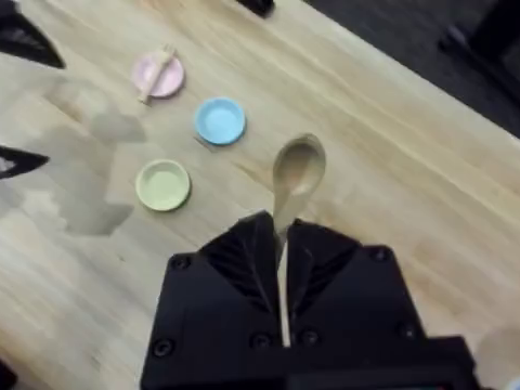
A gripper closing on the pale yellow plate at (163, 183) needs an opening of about 77 millimetres.
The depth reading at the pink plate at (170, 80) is 644 millimetres.
